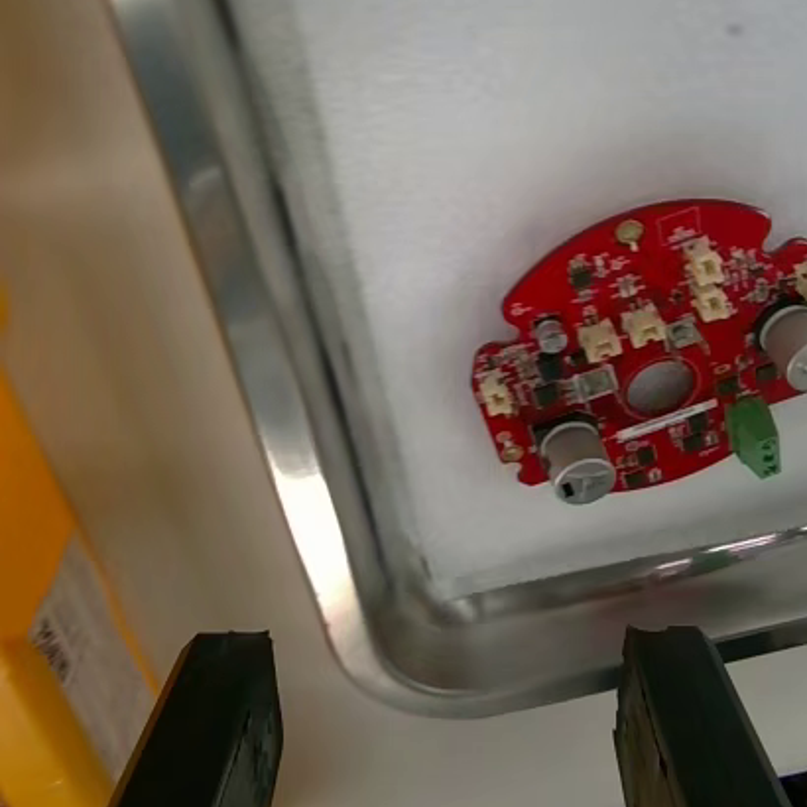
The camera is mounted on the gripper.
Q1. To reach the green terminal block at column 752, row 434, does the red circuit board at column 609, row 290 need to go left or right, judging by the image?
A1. right

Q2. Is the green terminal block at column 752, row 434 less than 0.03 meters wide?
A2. Yep

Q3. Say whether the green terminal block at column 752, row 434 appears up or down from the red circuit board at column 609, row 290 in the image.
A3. down

